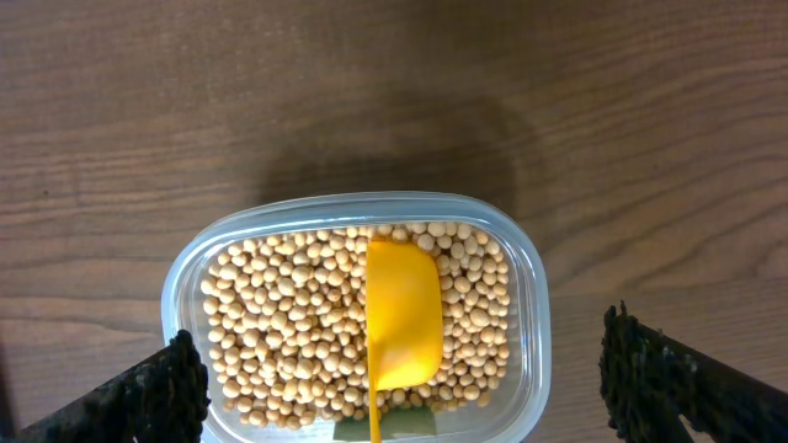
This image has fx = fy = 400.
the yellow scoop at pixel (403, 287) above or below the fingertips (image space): above
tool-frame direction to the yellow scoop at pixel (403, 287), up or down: down
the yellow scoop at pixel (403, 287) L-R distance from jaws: right by 0.2in
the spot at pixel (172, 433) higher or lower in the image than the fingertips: lower
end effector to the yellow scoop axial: 2.7in
